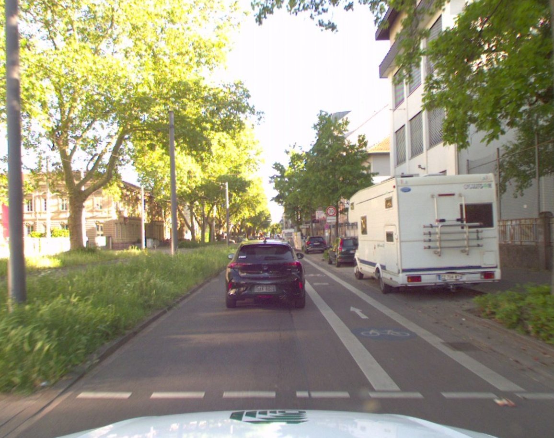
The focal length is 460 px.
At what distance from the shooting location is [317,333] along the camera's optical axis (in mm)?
7570

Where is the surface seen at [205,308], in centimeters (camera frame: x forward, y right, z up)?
(1019, -161, -196)

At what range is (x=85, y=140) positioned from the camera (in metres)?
32.4

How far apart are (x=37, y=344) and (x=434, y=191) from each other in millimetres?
8384

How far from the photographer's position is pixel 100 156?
34168 mm

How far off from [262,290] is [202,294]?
417cm

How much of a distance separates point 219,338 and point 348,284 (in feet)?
28.7

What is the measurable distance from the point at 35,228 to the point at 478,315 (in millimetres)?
73895

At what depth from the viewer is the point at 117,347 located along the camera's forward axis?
619 cm

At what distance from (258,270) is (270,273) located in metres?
0.26

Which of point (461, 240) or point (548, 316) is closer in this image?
point (548, 316)

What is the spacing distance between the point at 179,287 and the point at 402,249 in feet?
19.0

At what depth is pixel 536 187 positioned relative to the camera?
21.3 meters

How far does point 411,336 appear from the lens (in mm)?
7399

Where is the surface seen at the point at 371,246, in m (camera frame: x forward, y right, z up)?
(13.03, 2.59, -0.75)

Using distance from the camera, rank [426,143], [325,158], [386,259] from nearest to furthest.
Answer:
[386,259] < [426,143] < [325,158]

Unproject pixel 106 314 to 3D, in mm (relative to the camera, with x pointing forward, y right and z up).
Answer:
(6970, -2631, -1435)

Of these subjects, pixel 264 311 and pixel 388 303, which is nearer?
pixel 264 311

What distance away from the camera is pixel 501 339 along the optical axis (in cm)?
688

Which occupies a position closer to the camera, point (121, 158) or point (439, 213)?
point (439, 213)

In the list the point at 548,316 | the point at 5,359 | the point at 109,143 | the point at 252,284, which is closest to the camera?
the point at 5,359

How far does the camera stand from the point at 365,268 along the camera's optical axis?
46.0ft

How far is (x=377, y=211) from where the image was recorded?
40.1 ft
